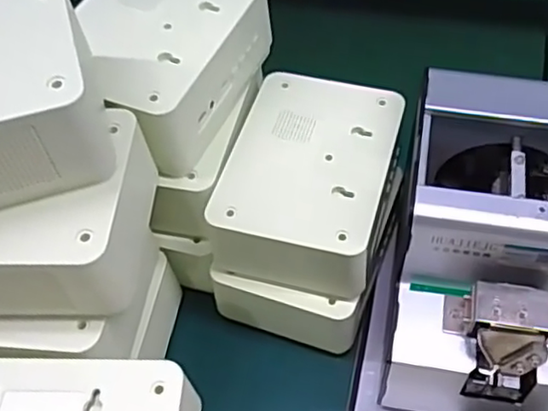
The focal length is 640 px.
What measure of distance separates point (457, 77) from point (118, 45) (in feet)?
0.69

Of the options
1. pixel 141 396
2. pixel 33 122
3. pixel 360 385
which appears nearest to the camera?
pixel 33 122

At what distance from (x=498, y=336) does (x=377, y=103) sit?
0.18 metres

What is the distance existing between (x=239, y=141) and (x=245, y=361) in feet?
0.51

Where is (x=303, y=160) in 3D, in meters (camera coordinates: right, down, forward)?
(0.020, -0.029, 0.412)

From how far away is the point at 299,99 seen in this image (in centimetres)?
44.5

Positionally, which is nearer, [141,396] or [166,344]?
[141,396]

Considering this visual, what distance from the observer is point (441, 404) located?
42.0 cm

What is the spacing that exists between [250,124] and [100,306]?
162 millimetres

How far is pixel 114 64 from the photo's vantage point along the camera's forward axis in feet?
1.27

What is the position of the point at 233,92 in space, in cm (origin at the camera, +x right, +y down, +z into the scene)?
(-2.5, -7.4, 42.8)

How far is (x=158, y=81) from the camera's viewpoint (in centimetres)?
38.0

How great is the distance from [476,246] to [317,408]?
0.16 metres

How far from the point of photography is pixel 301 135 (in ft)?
1.39

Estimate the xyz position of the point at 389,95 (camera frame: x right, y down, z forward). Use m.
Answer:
(0.082, -0.076, 0.440)

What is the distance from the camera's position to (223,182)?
0.41 m

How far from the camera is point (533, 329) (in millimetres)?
342

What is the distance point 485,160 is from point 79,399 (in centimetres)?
28.4

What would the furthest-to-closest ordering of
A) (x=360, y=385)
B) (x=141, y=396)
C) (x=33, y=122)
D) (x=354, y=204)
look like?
(x=360, y=385) → (x=354, y=204) → (x=141, y=396) → (x=33, y=122)

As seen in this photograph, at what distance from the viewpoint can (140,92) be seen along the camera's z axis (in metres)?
0.37

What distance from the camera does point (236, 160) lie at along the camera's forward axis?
416 millimetres

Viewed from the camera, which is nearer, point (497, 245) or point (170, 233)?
point (497, 245)
